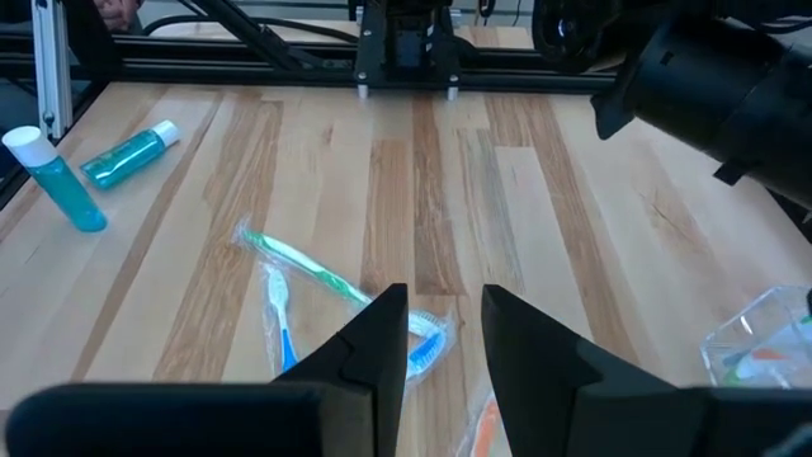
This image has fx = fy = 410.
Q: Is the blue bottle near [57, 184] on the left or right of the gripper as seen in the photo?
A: left
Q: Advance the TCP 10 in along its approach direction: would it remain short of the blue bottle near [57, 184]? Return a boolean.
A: false
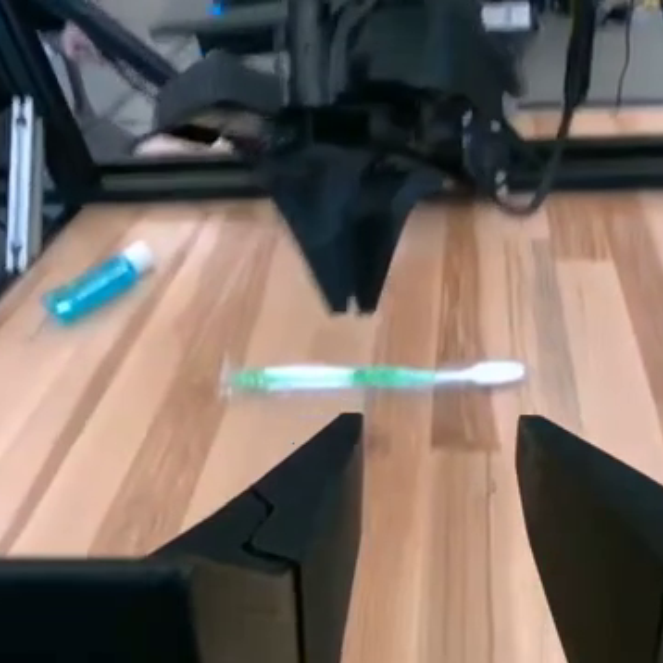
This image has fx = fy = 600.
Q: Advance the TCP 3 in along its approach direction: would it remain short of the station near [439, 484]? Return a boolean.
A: true
